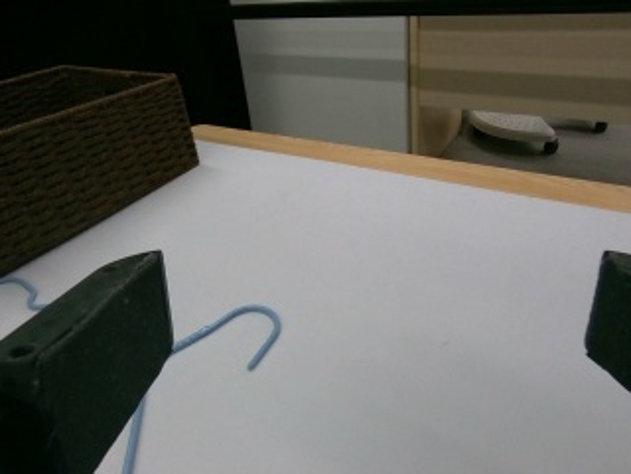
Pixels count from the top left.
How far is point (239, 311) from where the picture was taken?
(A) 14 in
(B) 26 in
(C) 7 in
A
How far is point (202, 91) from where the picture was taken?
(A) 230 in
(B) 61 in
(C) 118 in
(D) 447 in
B
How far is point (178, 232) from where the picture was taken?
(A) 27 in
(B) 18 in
B
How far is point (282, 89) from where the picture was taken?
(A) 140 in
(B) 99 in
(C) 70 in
C
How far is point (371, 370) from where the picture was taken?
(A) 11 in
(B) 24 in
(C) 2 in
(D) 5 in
A
